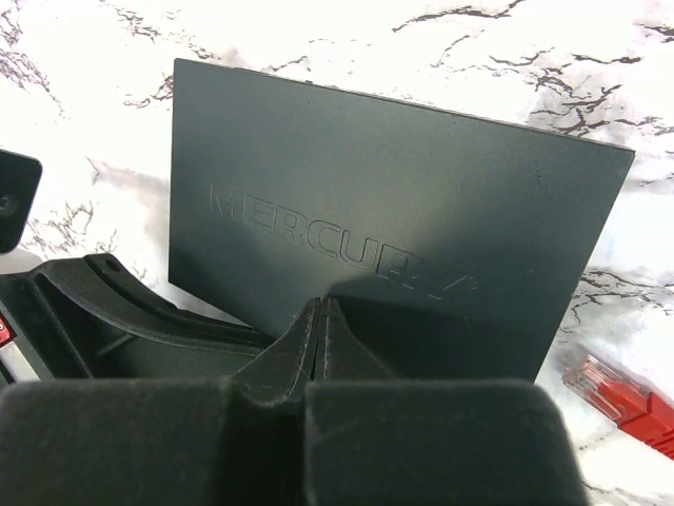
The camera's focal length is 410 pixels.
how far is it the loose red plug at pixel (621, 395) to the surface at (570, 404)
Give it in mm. I'd say 18 millimeters.
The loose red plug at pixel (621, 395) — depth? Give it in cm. 12.9 centimeters, roughly.
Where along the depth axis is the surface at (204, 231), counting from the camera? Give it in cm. 17.3 centimeters from the camera.
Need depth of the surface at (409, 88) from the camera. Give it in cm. Somewhere near 14.3 centimeters.
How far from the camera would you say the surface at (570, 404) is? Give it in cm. Close to 14.3 centimeters.
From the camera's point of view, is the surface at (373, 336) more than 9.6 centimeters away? yes
